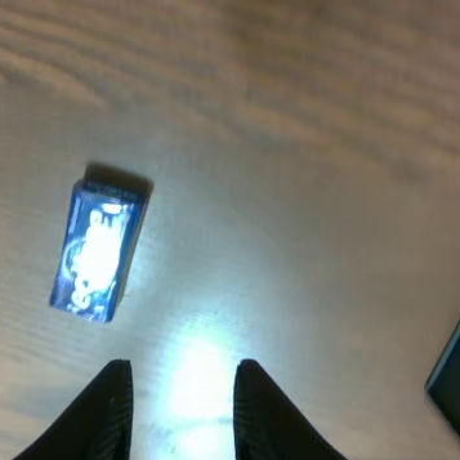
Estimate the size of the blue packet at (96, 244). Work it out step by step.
Real size ≈ 7.9 cm
Opposite edges: (79, 314), (111, 185)
Size in pixels = √((111 - 79)² + (314 - 185)²) = 133 px
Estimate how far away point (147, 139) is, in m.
0.235
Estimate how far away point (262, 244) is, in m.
0.250
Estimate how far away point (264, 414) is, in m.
0.067
